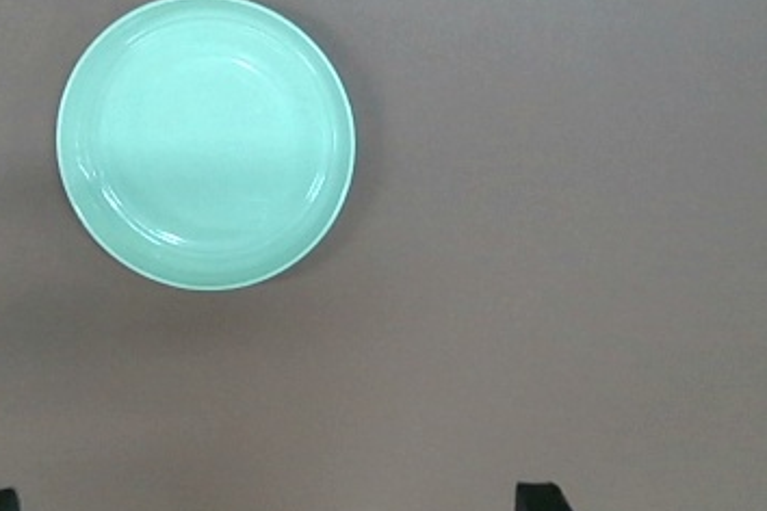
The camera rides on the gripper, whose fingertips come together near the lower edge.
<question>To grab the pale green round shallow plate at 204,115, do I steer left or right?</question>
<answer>Should be left.</answer>
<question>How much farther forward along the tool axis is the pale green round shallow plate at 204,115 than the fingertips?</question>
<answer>Estimated 42.1 cm.</answer>
